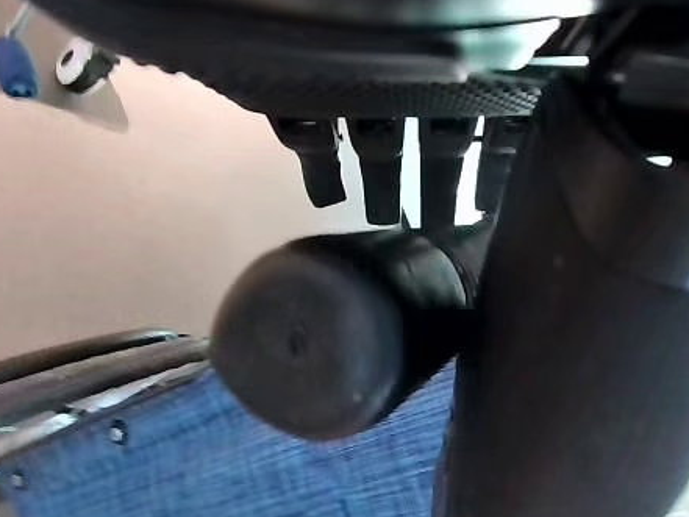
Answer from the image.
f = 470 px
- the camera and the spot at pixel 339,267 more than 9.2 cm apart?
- Nope.
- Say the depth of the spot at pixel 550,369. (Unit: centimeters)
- 4.5 cm.
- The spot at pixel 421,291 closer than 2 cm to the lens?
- Nope.
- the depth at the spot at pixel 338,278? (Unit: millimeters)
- 54 mm.
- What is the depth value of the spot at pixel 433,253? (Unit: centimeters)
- 6.9 cm.
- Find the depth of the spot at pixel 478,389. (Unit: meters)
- 0.054 m.
